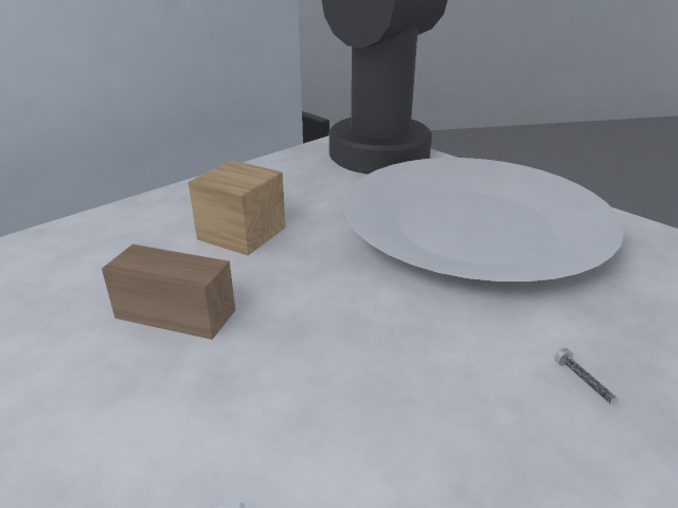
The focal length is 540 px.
> is the block at [171, 290] further away than 8 inches from cam
yes
> depth of the bolt at [584, 375]
Reply in plain English.
The distance between the lens and the bolt at [584, 375] is 13.1 inches.
> Say how far the block at [171, 290] is from the plate at [483, 219]. Reply in plain English.
The real-world distance between the block at [171, 290] and the plate at [483, 219] is approximately 11.8 inches.
> Please tell me the depth of the plate at [483, 219] as seen from the camera. Reply in plain English.
The plate at [483, 219] appears at a camera distance of 20.4 inches.
> Find the depth of the point at [214, 236]. Reply in plain English.
As far as I can tell, the point at [214, 236] is 18.8 inches from the camera.
